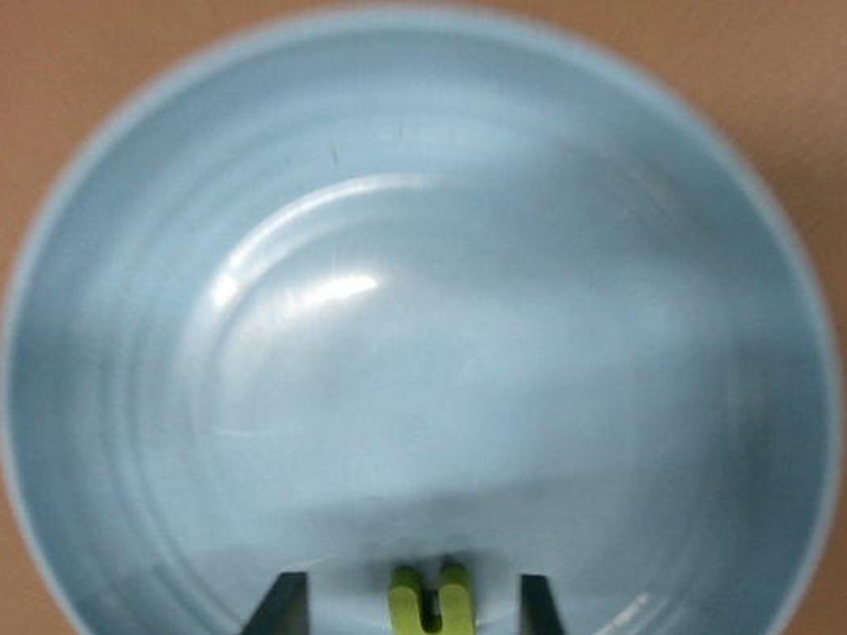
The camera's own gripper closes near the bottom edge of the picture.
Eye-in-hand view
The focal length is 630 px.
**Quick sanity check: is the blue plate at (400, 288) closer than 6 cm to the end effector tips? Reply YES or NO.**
NO.

